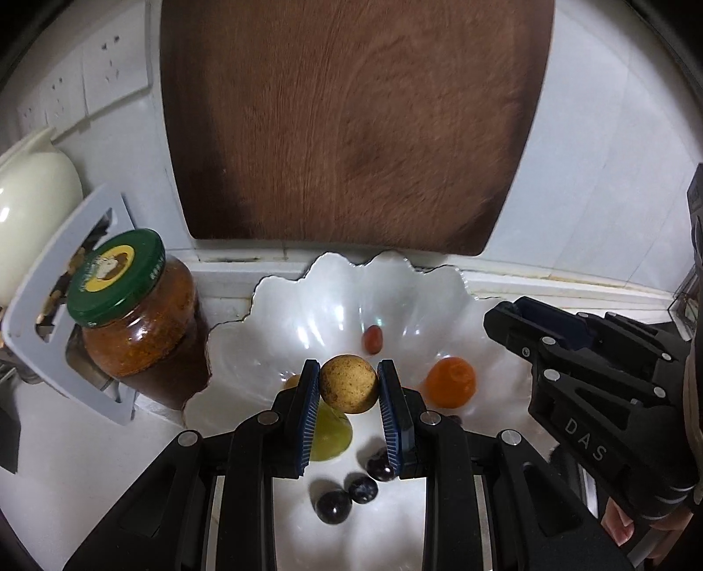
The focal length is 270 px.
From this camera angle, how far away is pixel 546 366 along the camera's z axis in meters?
0.08

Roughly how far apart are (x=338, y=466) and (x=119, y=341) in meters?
0.18

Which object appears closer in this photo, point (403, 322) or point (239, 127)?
point (239, 127)

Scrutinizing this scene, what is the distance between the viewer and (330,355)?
24.3cm

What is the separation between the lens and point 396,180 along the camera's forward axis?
0.18 metres

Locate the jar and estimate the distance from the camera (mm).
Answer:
(139,316), 124 mm

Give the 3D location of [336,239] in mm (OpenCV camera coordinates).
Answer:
(-10, -48, 216)

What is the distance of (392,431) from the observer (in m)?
0.08

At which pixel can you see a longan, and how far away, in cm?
(348, 383), 10.2 cm

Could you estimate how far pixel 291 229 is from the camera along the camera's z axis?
20.7cm

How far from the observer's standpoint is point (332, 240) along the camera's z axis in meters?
0.22

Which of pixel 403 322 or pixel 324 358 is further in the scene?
pixel 403 322

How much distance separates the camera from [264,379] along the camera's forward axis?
0.21m

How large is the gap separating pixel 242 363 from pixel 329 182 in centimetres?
15.0

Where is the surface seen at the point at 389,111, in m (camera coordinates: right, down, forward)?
(0.026, -0.117, 0.139)

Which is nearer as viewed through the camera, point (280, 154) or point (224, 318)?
point (280, 154)

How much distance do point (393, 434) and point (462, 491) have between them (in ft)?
0.11

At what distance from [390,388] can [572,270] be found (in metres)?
0.36

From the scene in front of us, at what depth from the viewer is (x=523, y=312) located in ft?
0.46
